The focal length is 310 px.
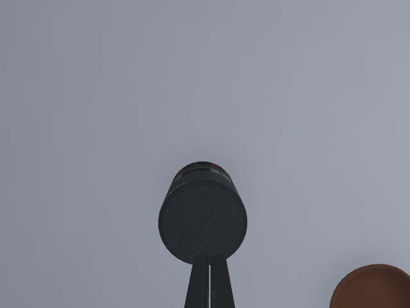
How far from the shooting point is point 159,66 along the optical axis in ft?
1.13

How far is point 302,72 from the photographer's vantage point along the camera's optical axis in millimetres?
347

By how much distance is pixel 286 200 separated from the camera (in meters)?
0.36

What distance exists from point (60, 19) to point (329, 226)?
38.3cm

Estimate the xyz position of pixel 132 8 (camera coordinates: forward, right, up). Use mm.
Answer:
(337, -78, 157)

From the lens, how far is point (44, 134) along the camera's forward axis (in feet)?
1.16

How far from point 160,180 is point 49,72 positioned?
170 mm

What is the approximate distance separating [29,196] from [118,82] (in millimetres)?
165

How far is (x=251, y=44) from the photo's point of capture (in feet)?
1.13

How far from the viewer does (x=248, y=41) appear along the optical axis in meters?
0.34

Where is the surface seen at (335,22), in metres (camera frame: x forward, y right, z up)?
(0.341, 0.144, 0.146)

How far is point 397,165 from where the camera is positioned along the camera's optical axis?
362mm

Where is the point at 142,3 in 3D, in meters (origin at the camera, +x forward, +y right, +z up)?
(0.337, -0.066, 0.162)

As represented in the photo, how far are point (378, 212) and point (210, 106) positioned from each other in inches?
9.33

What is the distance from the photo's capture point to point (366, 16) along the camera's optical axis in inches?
13.42

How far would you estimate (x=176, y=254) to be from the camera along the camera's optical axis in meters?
0.26
